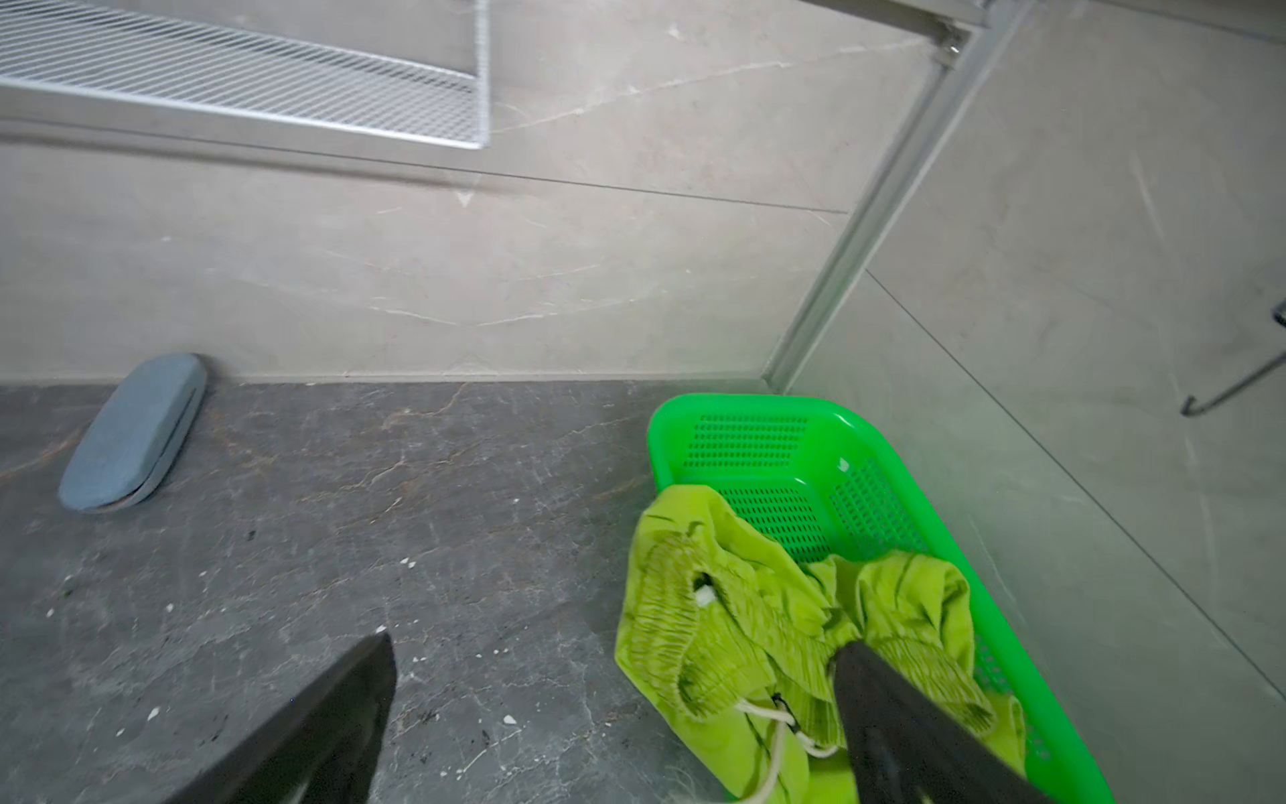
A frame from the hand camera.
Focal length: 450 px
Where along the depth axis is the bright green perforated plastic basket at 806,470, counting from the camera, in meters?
0.531 m.
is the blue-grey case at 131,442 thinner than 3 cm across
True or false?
False.
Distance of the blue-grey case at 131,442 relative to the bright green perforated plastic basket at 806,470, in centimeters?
65.6 cm.
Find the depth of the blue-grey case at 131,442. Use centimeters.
38.5 cm.
